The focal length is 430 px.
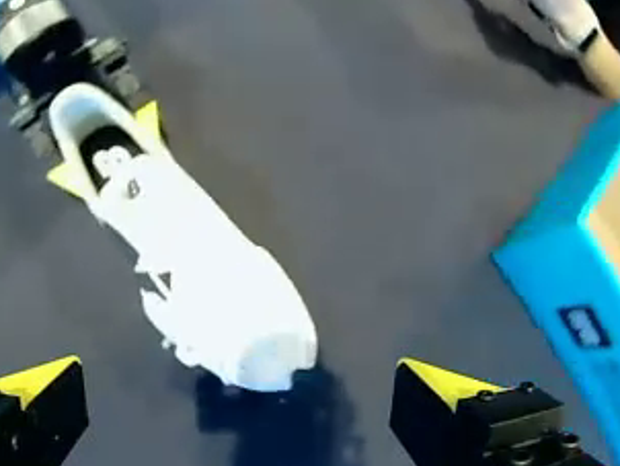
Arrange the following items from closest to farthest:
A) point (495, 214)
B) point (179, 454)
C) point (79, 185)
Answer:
1. point (79, 185)
2. point (179, 454)
3. point (495, 214)

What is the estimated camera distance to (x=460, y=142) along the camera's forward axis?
440 millimetres

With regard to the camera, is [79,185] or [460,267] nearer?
[79,185]

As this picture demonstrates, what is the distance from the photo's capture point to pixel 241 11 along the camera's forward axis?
44.3 centimetres

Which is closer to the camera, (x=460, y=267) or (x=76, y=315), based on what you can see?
(x=76, y=315)

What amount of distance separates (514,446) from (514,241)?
1.136 feet

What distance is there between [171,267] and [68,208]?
16.2 cm

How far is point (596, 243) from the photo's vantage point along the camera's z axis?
0.916 ft

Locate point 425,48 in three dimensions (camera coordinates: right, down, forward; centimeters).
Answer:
(14.2, -21.2, 46.2)

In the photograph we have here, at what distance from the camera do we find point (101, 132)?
0.349m

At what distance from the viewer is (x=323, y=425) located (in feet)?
1.190

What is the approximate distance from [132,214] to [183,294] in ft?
0.224

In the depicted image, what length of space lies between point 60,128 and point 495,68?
1.571ft

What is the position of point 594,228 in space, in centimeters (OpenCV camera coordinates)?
(34.3, 0.0, 43.7)

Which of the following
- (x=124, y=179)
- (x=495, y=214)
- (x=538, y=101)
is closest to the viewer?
(x=124, y=179)

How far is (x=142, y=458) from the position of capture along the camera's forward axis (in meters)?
0.333

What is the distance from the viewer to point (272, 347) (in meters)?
0.310

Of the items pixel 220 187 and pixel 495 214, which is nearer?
pixel 220 187

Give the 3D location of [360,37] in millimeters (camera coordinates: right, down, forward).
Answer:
(63, -218, 453)

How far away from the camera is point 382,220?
1.343 ft

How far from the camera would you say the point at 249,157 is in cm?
40.5

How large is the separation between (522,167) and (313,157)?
0.242 meters

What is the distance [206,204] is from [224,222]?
0.019m
